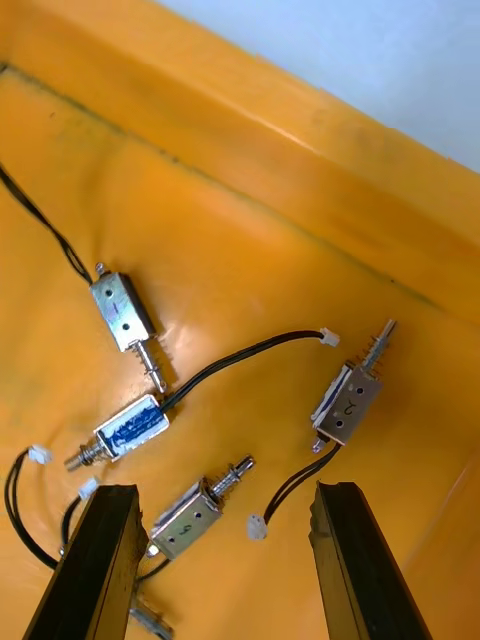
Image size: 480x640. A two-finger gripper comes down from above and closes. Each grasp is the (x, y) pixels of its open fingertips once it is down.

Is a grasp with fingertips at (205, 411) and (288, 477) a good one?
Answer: No

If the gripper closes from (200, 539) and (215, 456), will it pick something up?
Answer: No

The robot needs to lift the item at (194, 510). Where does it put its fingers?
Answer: [[180, 465], [235, 531]]

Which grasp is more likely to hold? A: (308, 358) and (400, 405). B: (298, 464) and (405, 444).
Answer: A

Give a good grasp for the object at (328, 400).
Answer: [[322, 351], [396, 398]]

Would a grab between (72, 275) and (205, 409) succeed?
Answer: Yes

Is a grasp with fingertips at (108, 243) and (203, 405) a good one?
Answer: Yes

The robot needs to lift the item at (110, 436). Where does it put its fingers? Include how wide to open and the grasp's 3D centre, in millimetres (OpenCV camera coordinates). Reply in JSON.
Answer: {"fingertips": [[96, 359], [221, 439]], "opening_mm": 64, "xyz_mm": [-31, 38, 168]}

